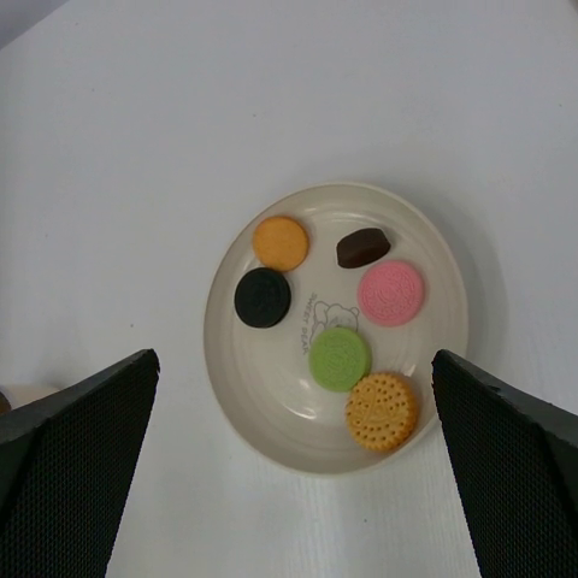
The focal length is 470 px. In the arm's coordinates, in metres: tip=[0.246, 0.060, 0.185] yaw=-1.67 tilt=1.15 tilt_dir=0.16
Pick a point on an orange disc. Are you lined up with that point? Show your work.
Orange disc: at (281, 241)
Spot straight below the gripper: (433, 376)
Error right in the image: about -0.101 m
Error up in the image: about 0.100 m
Image right, in the arm's axes = (cos(yaw), sin(yaw)) = (cos(-1.67), sin(-1.67)) = (-0.099, -0.995)
Image up, in the arm's axes = (-sin(yaw), cos(yaw)) = (0.995, -0.099)
Move = error right * image right + error up * image up = -0.101 * (-0.099, -0.995) + 0.100 * (0.995, -0.099) = (0.109, 0.091) m
Target = tip + move = (0.246, 0.060) + (0.109, 0.091) = (0.355, 0.151) m
Distance to move = sqrt(0.109^2 + 0.091^2) = 0.142 m
Lined up (within 0.02 m)? 0.142 >= 0.02, so no
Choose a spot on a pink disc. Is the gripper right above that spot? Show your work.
Pink disc: at (390, 293)
Spot straight below the gripper: (433, 376)
Error right in the image: about -0.023 m
Error up in the image: about 0.055 m
Image right, in the arm's axes = (cos(yaw), sin(yaw)) = (cos(-1.67), sin(-1.67)) = (-0.099, -0.995)
Image up, in the arm's axes = (-sin(yaw), cos(yaw)) = (0.995, -0.099)
Move = error right * image right + error up * image up = -0.023 * (-0.099, -0.995) + 0.055 * (0.995, -0.099) = (0.057, 0.017) m
Target = tip + move = (0.246, 0.060) + (0.057, 0.017) = (0.303, 0.077) m
Distance to move = sqrt(0.057^2 + 0.017^2) = 0.059 m
Lined up (within 0.02 m)? 0.059 >= 0.02, so no
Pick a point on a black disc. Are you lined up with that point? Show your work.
Black disc: at (264, 298)
Spot straight below the gripper: (433, 376)
Error right in the image: about -0.117 m
Error up in the image: about 0.060 m
Image right, in the arm's axes = (cos(yaw), sin(yaw)) = (cos(-1.67), sin(-1.67)) = (-0.099, -0.995)
Image up, in the arm's axes = (-sin(yaw), cos(yaw)) = (0.995, -0.099)
Move = error right * image right + error up * image up = -0.117 * (-0.099, -0.995) + 0.060 * (0.995, -0.099) = (0.071, 0.110) m
Target = tip + move = (0.246, 0.060) + (0.071, 0.110) = (0.317, 0.170) m
Distance to move = sqrt(0.071^2 + 0.110^2) = 0.131 m
Lined up (within 0.02 m)? 0.131 >= 0.02, so no
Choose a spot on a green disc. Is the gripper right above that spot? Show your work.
Green disc: at (340, 358)
Spot straight below the gripper: (433, 376)
Error right in the image: about -0.059 m
Error up in the image: about 0.013 m
Image right, in the arm's axes = (cos(yaw), sin(yaw)) = (cos(-1.67), sin(-1.67)) = (-0.099, -0.995)
Image up, in the arm's axes = (-sin(yaw), cos(yaw)) = (0.995, -0.099)
Move = error right * image right + error up * image up = -0.059 * (-0.099, -0.995) + 0.013 * (0.995, -0.099) = (0.019, 0.057) m
Target = tip + move = (0.246, 0.060) + (0.019, 0.057) = (0.265, 0.117) m
Distance to move = sqrt(0.019^2 + 0.057^2) = 0.060 m
Lined up (within 0.02 m)? 0.060 >= 0.02, so no
